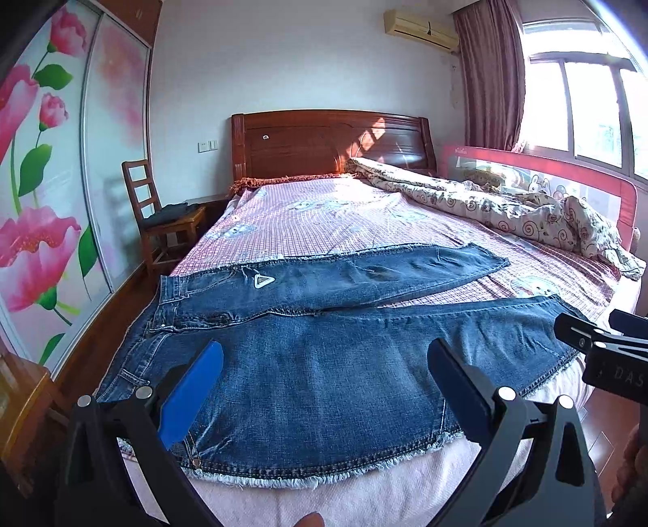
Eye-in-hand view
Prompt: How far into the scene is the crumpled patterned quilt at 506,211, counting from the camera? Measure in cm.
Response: 71.3 centimeters

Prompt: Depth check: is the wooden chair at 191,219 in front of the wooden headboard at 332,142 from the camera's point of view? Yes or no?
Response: yes

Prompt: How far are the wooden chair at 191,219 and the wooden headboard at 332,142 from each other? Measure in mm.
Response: 1268 millimeters

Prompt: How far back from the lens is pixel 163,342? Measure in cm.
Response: 26.5 centimeters

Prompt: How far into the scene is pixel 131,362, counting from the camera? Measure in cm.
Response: 22.8 centimeters

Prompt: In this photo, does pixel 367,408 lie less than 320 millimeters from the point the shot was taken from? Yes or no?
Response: yes

